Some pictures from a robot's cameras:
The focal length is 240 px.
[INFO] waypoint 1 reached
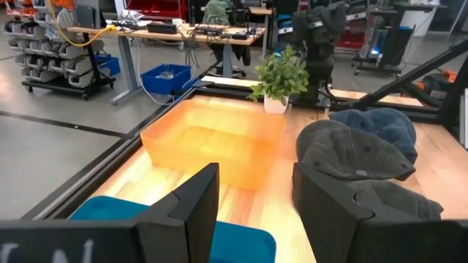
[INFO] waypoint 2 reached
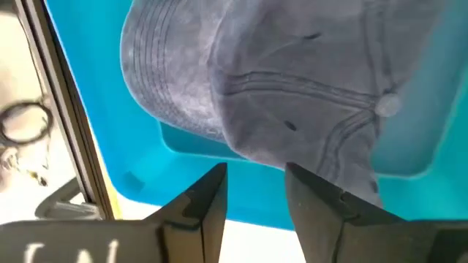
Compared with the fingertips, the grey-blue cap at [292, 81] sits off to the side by three centimetres right.
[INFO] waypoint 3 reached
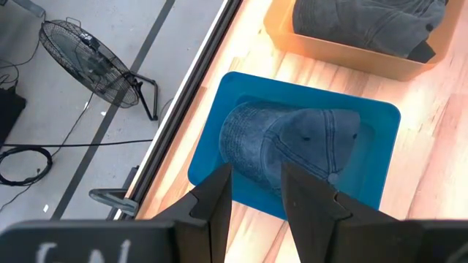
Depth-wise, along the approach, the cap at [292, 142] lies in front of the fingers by seventeen centimetres.
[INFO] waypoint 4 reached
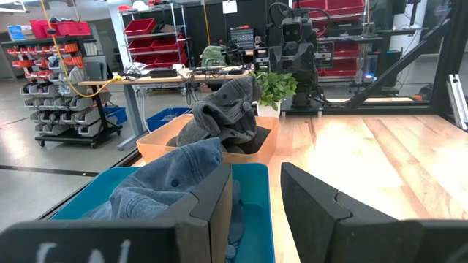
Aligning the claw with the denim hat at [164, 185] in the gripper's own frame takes ten centimetres left and ten centimetres down.
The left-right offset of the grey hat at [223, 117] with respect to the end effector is three centimetres left.
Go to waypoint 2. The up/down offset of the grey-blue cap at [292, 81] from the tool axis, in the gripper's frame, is three centimetres up.
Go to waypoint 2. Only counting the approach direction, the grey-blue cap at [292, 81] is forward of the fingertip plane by six centimetres.
